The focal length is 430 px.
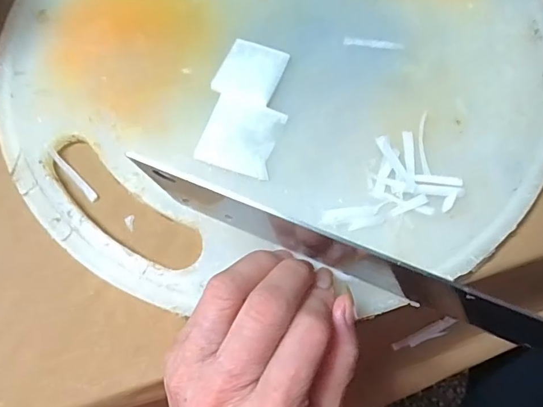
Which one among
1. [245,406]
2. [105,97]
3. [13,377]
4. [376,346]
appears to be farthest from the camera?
[376,346]

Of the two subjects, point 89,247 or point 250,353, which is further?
point 89,247

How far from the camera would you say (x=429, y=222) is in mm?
231

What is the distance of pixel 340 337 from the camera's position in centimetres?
19.0

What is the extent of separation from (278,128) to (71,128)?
0.403 feet

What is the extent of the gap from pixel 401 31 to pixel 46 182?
0.233m

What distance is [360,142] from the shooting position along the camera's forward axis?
250 millimetres

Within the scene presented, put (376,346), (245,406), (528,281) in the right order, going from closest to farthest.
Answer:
1. (245,406)
2. (376,346)
3. (528,281)

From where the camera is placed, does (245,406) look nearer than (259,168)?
Yes

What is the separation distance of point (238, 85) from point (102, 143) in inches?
3.38

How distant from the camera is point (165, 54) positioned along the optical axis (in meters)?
0.277

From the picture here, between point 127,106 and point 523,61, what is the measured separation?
0.807 feet

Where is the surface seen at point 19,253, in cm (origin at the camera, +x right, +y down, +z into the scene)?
(-13.8, 2.7, 24.5)

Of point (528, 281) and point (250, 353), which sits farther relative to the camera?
point (528, 281)

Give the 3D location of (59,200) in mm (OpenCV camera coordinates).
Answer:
(-117, -2, 245)

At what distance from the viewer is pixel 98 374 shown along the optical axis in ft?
0.722

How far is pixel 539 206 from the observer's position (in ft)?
0.779

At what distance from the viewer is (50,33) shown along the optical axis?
0.933 ft

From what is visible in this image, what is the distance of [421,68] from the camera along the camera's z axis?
0.871 feet

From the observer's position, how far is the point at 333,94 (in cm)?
26.3

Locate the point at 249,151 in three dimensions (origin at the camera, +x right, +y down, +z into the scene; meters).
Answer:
(-0.012, -0.030, 0.249)

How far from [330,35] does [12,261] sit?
23.0 centimetres

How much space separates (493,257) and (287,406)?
0.138 metres
